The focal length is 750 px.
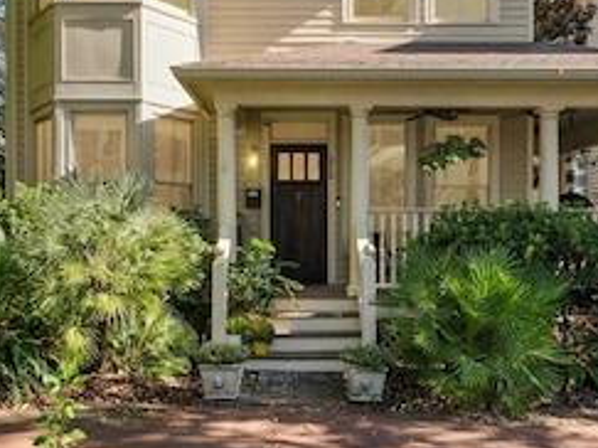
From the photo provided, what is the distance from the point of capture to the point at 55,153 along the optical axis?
1036 centimetres

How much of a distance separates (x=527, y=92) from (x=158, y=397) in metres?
5.71

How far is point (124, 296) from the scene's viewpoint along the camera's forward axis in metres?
7.39

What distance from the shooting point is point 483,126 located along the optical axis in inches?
447

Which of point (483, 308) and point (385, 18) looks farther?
point (385, 18)

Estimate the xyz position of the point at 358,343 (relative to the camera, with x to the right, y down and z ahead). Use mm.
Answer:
(667, 1323, 8586)

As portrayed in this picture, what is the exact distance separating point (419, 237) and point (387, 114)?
3.20 meters

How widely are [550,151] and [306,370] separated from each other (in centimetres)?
411

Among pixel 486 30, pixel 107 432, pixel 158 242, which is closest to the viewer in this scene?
pixel 107 432

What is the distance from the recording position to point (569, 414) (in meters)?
6.80

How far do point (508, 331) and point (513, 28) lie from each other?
6.15 metres

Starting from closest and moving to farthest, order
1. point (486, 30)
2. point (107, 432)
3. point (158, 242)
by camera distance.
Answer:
point (107, 432) < point (158, 242) < point (486, 30)

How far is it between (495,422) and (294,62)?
500 centimetres

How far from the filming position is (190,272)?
321 inches

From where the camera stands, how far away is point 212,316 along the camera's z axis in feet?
27.6

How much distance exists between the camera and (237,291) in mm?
8573

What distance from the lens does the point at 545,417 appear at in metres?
6.71

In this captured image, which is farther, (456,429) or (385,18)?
(385,18)

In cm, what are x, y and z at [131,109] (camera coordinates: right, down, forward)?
(-228, -157, 1019)

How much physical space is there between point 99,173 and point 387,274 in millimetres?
4201

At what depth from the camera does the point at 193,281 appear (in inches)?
323

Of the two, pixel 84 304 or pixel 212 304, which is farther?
pixel 212 304

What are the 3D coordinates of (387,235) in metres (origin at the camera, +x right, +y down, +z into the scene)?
(1.16, 0.13, 9.90)
